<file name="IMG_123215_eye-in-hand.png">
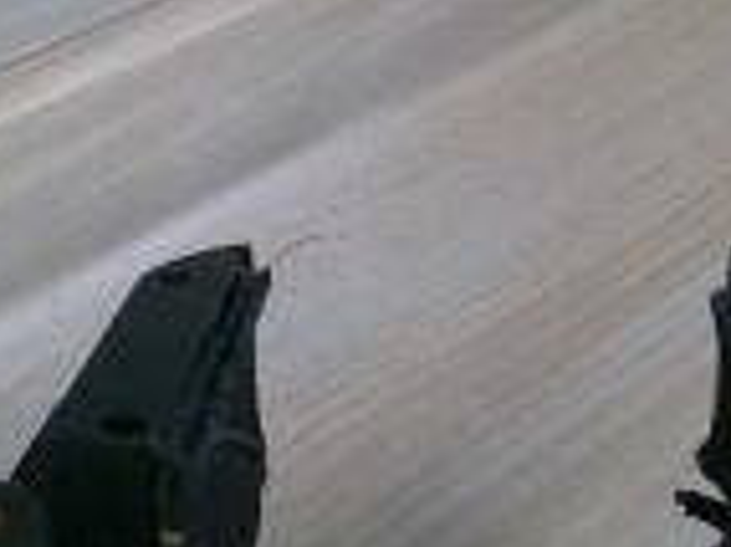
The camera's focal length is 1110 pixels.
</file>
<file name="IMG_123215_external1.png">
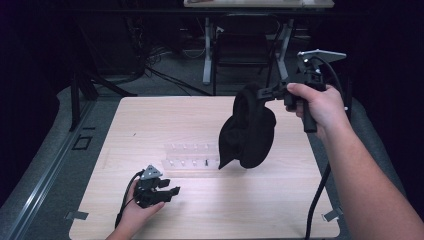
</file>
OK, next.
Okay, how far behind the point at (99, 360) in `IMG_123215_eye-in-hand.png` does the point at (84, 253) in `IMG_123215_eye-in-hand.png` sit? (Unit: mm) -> 62
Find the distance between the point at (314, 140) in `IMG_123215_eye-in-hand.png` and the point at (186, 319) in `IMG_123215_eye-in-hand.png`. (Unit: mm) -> 74
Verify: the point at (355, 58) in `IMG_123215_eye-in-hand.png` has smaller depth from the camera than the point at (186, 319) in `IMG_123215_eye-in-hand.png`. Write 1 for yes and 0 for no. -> 0
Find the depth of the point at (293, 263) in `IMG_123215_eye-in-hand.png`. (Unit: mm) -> 153
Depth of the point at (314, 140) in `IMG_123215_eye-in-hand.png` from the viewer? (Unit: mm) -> 162
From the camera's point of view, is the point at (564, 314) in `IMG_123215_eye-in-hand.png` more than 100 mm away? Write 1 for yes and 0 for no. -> 1
